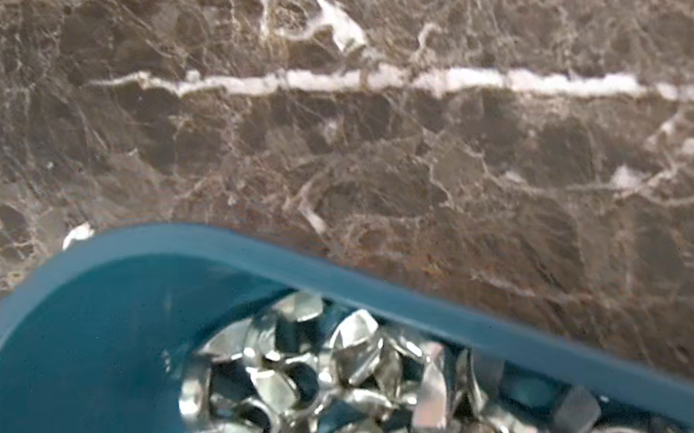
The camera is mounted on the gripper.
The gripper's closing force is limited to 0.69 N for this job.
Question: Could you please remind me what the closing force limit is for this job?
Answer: The closing force limit for this job is 0.69 N.

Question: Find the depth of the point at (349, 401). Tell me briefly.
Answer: It's about 152 mm away.

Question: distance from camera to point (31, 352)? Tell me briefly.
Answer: That's 123 mm.

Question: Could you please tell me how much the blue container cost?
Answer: I'm sorry, but the photo can't tell me the price of the blue container.

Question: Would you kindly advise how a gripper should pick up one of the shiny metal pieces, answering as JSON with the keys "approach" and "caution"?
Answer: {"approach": "Come in from above and close gently on one exposed piece", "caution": "Avoid hitting the container wall or snagging neighbouring pieces"}

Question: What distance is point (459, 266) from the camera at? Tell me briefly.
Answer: About 154 mm.

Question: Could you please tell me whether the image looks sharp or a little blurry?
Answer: A little blurry

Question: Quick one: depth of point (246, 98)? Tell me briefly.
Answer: I'd say 183 mm.

